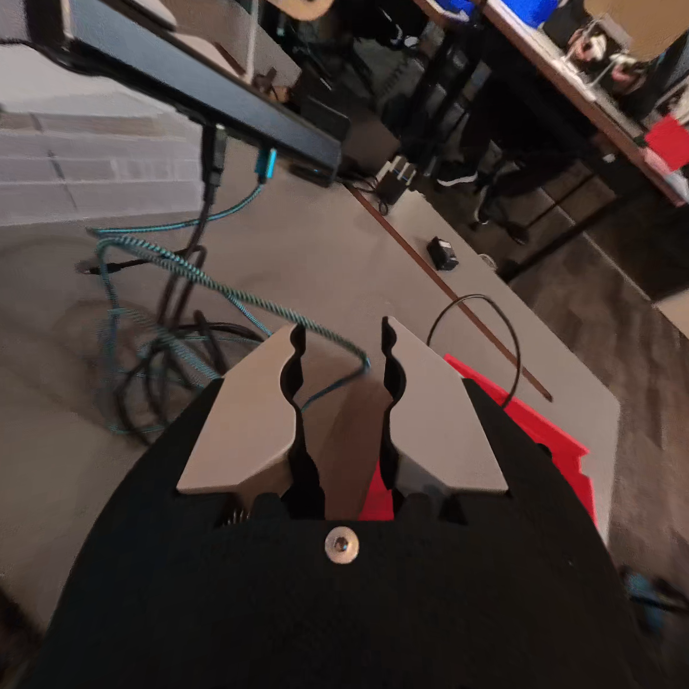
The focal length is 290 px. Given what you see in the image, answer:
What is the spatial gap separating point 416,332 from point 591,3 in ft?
4.948

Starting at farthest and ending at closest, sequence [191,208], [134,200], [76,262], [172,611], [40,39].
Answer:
[191,208], [134,200], [76,262], [40,39], [172,611]

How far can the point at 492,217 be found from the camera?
2362 mm

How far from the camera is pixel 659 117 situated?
165.8 cm

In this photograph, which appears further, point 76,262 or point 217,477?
point 76,262

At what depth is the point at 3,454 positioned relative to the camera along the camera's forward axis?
0.713 ft

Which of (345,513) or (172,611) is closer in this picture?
(172,611)

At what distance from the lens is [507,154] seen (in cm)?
147.9

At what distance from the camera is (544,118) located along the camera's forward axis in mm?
1234

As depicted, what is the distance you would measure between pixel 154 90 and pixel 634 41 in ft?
5.466

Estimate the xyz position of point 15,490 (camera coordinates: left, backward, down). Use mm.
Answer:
(241, -212, 107)

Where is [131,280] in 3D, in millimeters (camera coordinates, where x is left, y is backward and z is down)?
(226, -307, -68)

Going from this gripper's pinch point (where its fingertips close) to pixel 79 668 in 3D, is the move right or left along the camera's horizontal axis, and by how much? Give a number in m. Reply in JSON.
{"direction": "left", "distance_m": 0.035}

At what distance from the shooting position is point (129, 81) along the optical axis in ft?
0.422

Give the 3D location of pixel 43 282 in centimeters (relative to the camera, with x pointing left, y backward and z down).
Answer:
(28.4, -27.3, -5.9)

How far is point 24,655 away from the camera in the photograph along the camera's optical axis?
7.28 inches

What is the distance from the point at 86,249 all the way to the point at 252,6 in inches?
16.12

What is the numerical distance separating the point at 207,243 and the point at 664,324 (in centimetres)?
434.7

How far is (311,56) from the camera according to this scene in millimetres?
2075

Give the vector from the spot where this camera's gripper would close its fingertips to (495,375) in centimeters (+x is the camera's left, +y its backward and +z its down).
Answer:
(-25.3, -33.1, 6.5)

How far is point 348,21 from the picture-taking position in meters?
1.863

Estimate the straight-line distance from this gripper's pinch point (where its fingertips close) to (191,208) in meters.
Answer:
0.336

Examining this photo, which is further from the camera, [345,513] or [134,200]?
[134,200]

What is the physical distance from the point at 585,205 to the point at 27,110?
4.216 m

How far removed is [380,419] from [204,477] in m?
0.313

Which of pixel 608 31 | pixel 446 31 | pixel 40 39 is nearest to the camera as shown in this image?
pixel 40 39

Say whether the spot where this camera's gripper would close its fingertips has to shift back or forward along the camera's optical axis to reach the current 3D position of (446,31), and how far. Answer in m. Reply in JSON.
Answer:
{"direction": "forward", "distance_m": 1.284}
